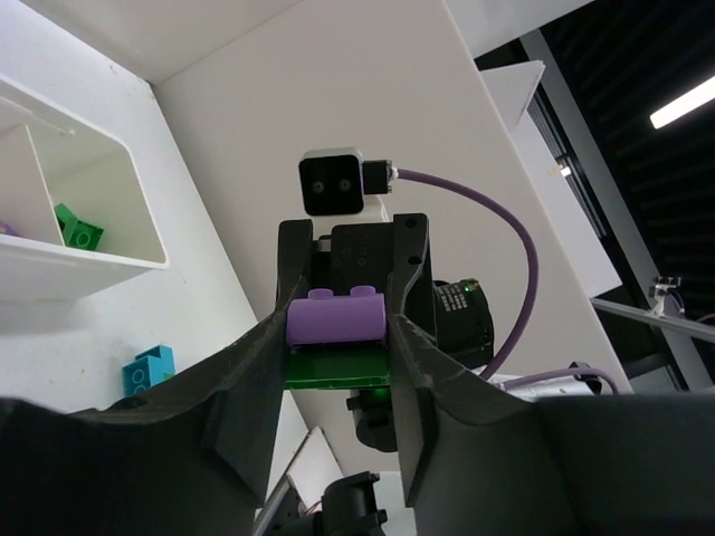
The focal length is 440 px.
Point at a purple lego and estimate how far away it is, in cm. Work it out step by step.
Location: (324, 317)
Edge pixels: (334, 296), (337, 342)
Apparent size = √((337 - 334)² + (342 - 296)²) = 46 px
Actual size ≈ 1.6 cm
Distance from the camera = focal length × actual size / apparent size = 440 × 1.6 / 46 = 15.3 cm
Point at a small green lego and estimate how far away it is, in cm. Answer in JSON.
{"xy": [80, 235], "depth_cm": 39.2}
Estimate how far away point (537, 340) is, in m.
0.761
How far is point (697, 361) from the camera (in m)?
3.038
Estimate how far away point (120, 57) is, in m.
0.730
